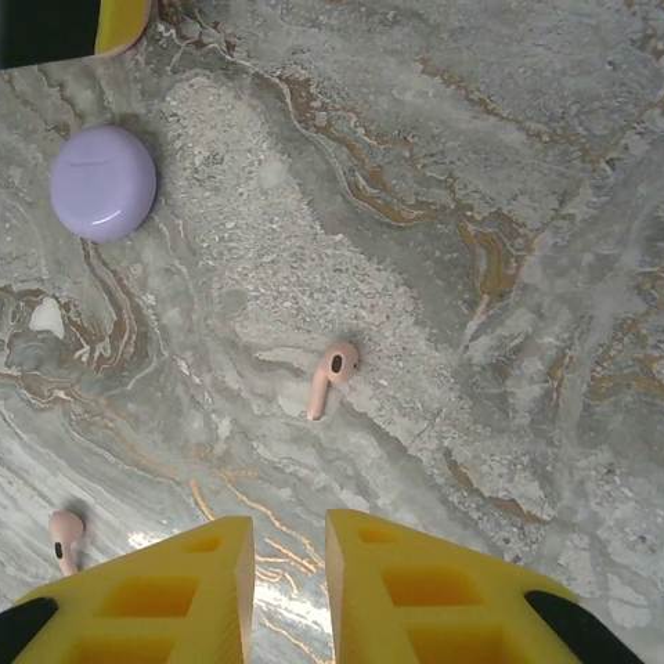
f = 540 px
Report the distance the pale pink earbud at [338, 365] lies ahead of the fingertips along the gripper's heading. 10.2 cm more.
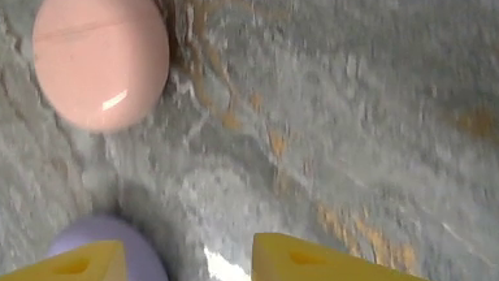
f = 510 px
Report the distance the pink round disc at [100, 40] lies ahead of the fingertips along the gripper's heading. 6.6 cm more.
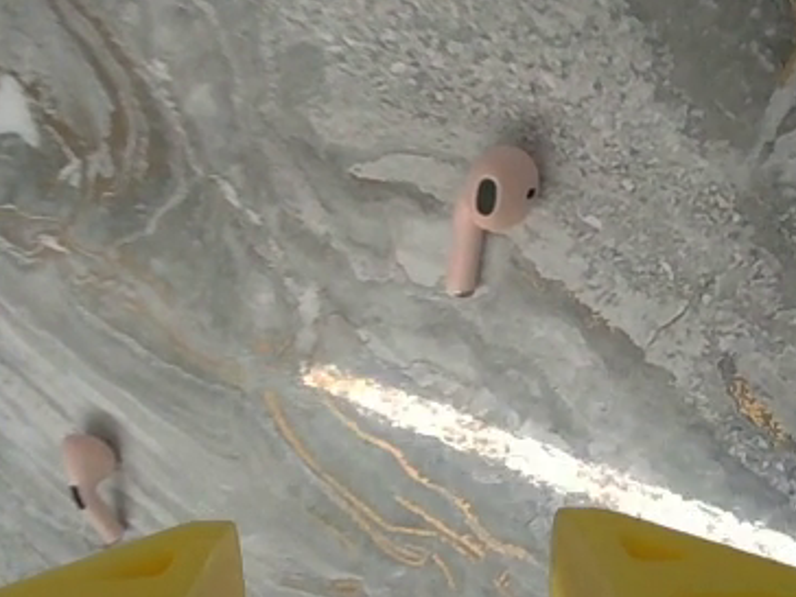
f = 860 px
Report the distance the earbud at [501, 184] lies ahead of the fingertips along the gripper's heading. 6.7 cm more.
